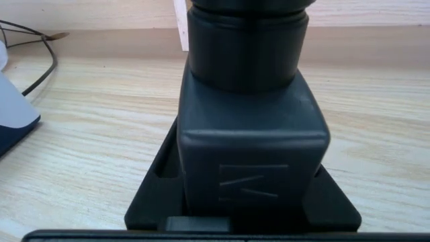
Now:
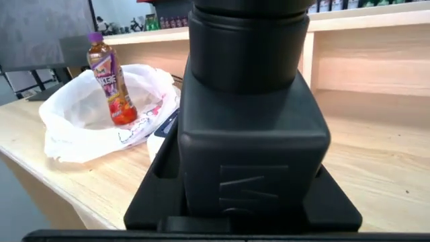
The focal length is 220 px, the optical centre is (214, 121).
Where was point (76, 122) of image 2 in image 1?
out of view
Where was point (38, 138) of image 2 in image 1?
out of view
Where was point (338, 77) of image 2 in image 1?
hidden
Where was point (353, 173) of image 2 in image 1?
hidden
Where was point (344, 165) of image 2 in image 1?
hidden
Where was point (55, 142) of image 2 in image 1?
out of view
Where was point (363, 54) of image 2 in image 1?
out of view
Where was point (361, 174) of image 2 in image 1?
hidden
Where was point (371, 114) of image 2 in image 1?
hidden
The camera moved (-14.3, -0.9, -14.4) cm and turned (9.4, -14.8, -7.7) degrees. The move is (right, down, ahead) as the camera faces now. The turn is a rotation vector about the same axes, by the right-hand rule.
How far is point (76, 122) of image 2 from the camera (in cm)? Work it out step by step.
In image 1: out of view, so can't triangulate
Depth ≈ 55.4 cm
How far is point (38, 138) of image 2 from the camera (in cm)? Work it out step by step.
In image 1: out of view, so can't triangulate
Depth ≈ 55.8 cm
